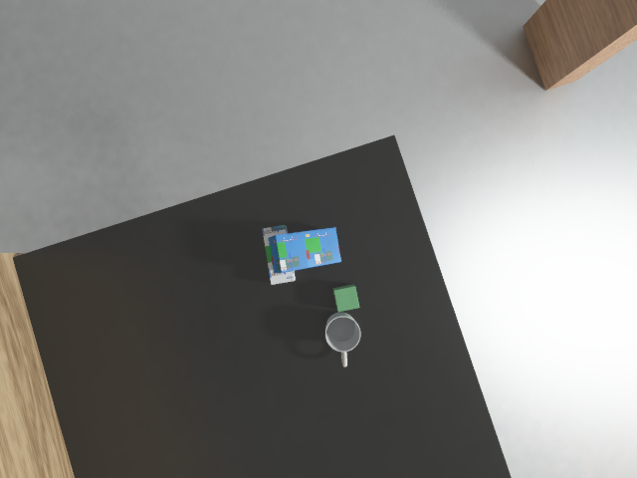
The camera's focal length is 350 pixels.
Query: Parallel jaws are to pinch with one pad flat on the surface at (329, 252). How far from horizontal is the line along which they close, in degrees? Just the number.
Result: 63
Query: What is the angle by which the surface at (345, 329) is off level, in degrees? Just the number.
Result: 0
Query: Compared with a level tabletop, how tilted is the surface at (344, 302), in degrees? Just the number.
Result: 0
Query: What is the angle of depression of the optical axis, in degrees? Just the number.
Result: 87
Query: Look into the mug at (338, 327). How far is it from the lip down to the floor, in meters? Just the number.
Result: 0.07
